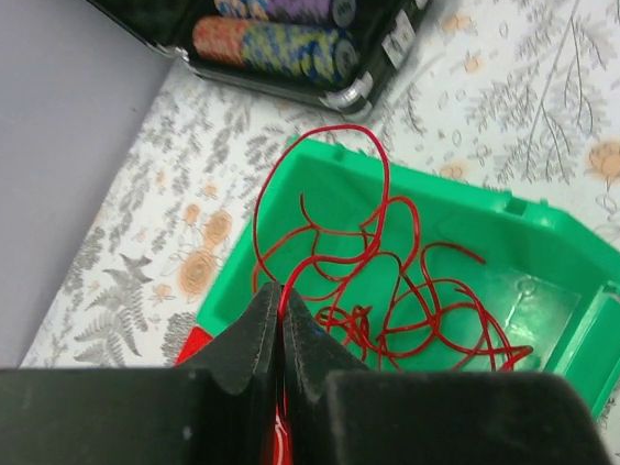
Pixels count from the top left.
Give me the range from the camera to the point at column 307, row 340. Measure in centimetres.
9.3
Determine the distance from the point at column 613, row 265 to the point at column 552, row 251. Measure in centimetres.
2.2
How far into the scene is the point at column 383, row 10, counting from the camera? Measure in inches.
11.6
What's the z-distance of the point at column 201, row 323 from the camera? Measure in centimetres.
23.5
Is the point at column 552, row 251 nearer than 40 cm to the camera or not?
yes
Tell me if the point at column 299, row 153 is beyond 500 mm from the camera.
no
